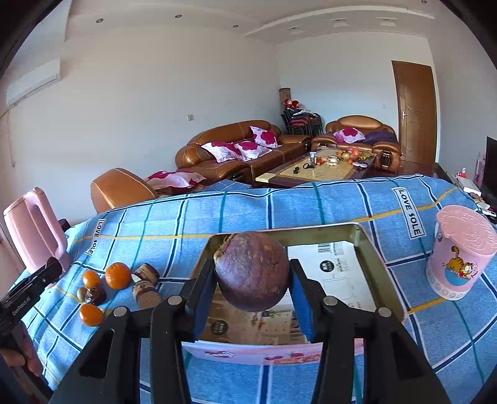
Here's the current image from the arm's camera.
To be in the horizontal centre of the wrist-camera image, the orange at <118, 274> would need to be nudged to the right.
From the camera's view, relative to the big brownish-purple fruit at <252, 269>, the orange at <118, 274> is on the left.
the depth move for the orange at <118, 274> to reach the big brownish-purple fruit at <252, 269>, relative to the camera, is closer
